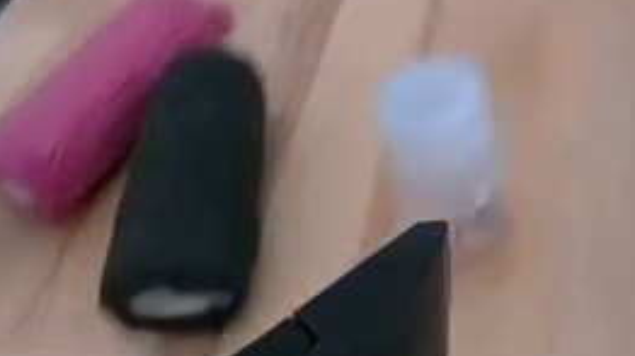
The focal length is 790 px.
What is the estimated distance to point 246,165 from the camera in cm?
27.6

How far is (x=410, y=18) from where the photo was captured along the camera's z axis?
13.42 inches

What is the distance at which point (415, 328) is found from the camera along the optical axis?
82 millimetres

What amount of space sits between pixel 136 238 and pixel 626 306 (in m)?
0.15

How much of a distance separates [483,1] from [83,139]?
0.550ft

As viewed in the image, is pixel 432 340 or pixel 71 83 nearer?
pixel 432 340

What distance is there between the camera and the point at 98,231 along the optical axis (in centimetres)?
31.1

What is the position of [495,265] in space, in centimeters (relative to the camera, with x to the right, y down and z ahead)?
(5.6, 2.8, 24.6)

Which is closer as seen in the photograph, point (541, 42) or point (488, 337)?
point (488, 337)

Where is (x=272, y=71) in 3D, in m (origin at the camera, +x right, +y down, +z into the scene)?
(-0.017, -0.046, 0.344)

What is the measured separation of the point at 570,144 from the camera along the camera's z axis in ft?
0.88

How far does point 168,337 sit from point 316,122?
0.10m

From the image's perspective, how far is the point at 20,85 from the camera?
39.0cm

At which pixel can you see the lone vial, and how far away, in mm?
[442,136], 215 mm

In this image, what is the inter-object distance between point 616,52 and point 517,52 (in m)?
0.04

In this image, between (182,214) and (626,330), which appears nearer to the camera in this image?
(626,330)

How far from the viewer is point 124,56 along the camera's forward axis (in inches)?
12.67

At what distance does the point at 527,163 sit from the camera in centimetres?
26.8
